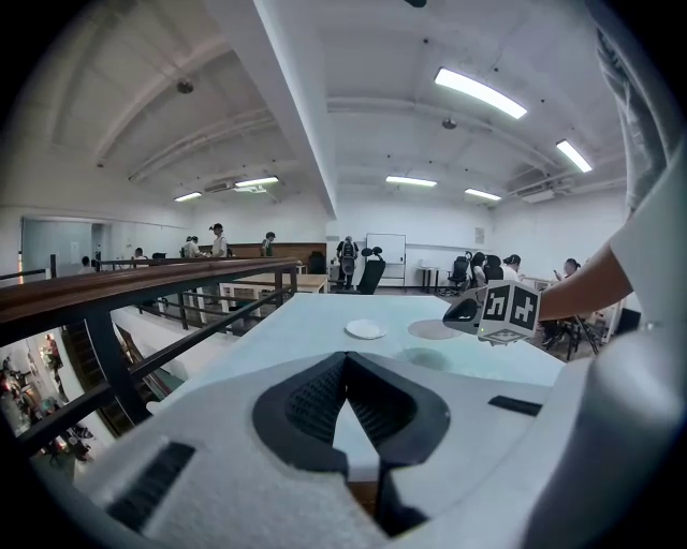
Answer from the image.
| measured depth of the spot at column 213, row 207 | 486.8 centimetres |
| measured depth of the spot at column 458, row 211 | 478.0 centimetres |
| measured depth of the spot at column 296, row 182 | 459.3 centimetres |
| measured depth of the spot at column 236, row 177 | 384.4 centimetres |
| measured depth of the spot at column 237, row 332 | 169.0 centimetres |
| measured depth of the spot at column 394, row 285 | 506.5 centimetres |
